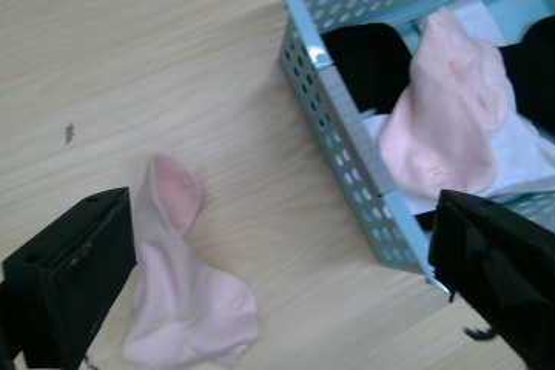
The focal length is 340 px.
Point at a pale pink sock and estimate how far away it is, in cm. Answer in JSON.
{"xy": [452, 104], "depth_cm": 23.7}
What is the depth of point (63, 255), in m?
0.065
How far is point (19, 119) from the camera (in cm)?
25.2
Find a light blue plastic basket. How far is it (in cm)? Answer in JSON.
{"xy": [396, 255], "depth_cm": 22.6}
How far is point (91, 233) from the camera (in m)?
0.074
